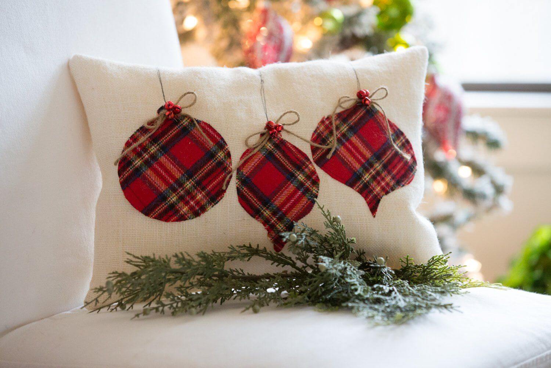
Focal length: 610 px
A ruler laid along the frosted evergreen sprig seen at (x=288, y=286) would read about 0.46 meters.
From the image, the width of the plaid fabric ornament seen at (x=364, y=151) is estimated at 0.13 meters.
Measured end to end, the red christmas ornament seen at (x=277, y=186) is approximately 0.16 meters.
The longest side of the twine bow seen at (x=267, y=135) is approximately 0.16 meters.
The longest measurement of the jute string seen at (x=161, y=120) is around 0.13 meters.
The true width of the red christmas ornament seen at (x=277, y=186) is 0.10 meters.
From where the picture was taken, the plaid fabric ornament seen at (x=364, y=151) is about 0.79 meters away.
